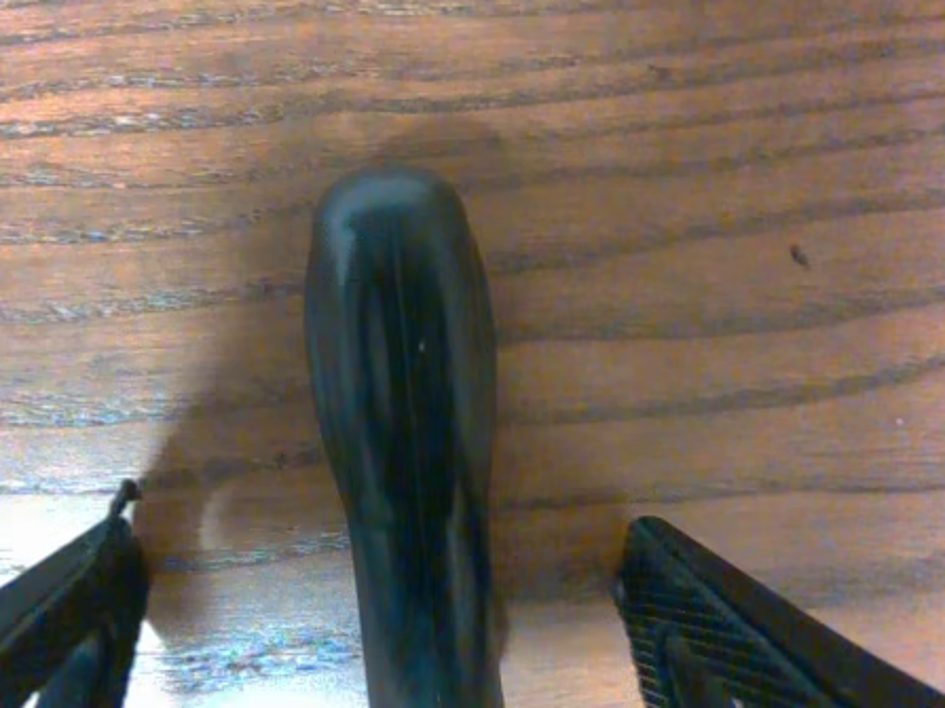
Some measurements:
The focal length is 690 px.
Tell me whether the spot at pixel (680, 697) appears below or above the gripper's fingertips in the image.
below

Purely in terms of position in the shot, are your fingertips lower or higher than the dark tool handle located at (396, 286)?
lower

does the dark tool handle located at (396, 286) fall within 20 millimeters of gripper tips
no

